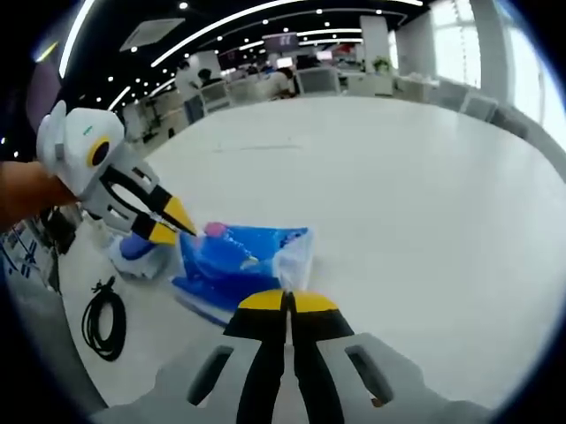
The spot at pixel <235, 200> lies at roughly 0.269 metres from the camera.
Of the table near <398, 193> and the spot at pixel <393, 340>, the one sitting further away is the table near <398, 193>.
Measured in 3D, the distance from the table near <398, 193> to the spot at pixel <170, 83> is 5.687 metres.
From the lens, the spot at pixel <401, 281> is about 0.136 metres away.
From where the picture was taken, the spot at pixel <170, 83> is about 3.457 metres away.
